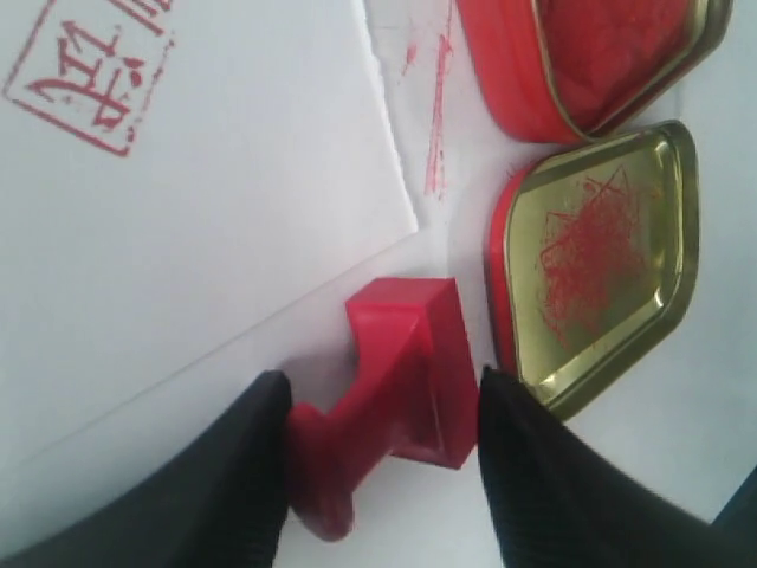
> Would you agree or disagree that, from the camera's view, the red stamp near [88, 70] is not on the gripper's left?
disagree
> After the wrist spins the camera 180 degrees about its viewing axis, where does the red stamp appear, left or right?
right
